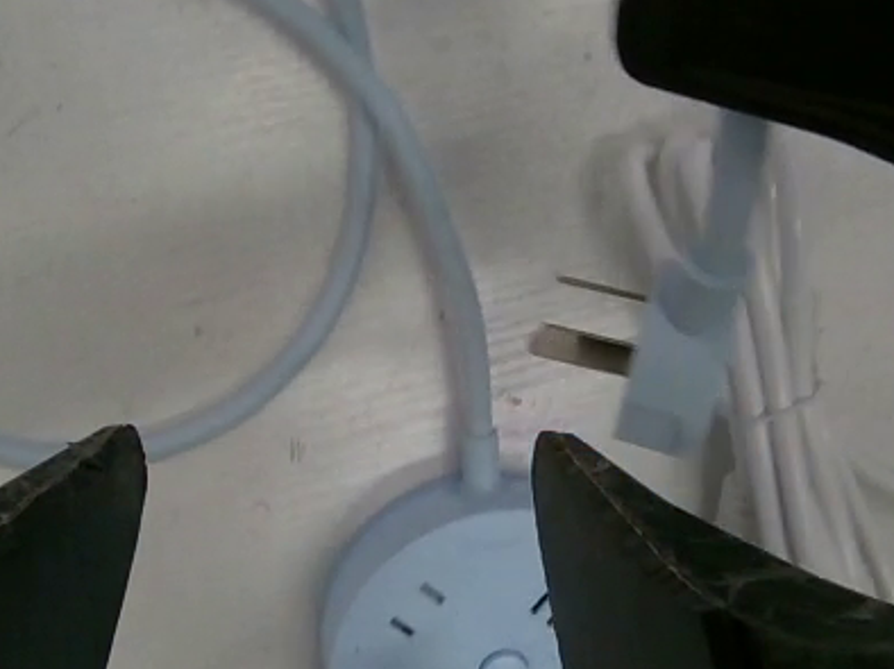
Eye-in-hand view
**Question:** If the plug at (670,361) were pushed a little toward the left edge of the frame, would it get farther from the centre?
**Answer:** No

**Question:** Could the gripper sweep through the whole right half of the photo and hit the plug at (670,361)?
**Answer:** Yes

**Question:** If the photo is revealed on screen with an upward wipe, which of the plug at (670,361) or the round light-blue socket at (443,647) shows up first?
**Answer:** The round light-blue socket

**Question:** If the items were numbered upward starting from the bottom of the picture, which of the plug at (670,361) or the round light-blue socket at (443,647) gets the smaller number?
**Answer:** The round light-blue socket

